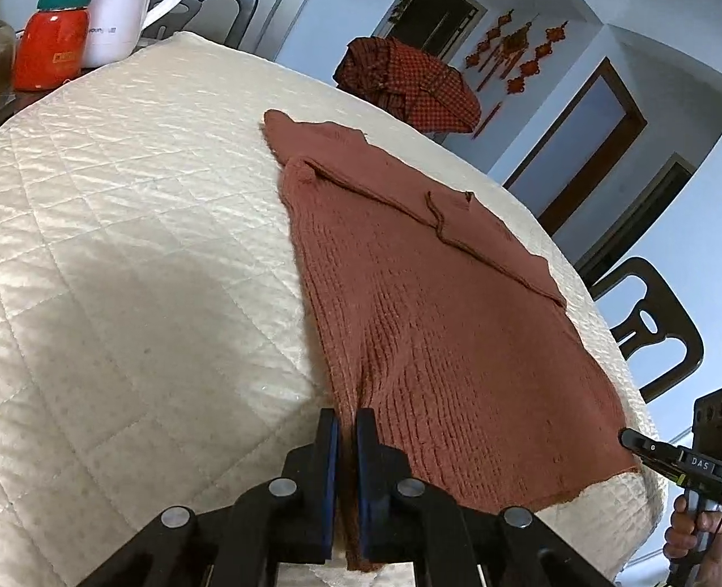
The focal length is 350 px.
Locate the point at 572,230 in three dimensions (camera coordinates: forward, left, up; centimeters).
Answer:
(291.1, -205.3, 64.6)

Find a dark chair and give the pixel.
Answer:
(649,334)

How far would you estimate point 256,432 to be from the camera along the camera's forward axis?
11.1cm

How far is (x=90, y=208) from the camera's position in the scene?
13.3 centimetres

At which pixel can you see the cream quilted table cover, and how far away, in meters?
[94,276], 0.113 meters

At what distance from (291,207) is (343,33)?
81.72 inches

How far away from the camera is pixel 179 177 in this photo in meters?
0.186

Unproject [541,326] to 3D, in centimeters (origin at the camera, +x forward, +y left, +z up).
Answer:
(29.7, -17.0, -2.8)

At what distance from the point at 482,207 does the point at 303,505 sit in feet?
1.544

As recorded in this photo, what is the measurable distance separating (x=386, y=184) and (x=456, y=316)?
6.07 inches

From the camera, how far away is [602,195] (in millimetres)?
2614

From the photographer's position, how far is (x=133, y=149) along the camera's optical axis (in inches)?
7.16

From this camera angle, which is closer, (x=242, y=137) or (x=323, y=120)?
(x=242, y=137)

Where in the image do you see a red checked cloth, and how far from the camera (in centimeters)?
(405, 85), 96.5 centimeters

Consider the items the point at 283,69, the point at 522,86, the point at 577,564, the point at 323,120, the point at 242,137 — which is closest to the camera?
the point at 577,564

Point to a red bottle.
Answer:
(51,33)

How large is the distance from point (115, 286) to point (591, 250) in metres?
3.479

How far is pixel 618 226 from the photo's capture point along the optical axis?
2484mm

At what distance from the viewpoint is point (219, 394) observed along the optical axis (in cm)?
11.3

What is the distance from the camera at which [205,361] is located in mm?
119

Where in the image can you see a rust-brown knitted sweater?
[434,306]
